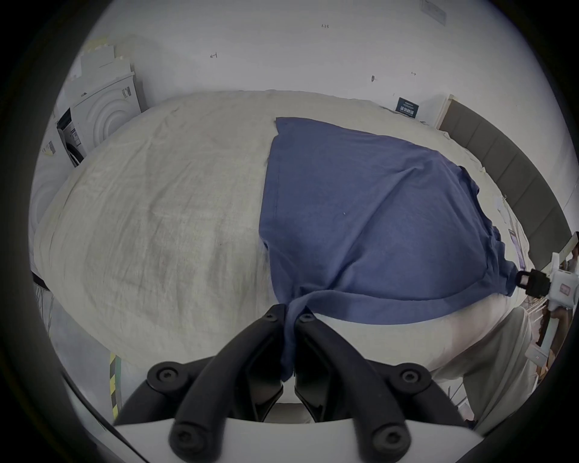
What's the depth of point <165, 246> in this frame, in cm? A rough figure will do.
Somewhere near 18 cm.
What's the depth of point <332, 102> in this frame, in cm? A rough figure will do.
Somewhere near 60 cm.
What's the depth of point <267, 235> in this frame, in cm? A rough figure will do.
Somewhere near 20 cm.
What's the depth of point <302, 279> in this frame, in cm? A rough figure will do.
Somewhere near 17 cm.
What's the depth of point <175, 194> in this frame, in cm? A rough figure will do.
Somewhere near 22 cm.
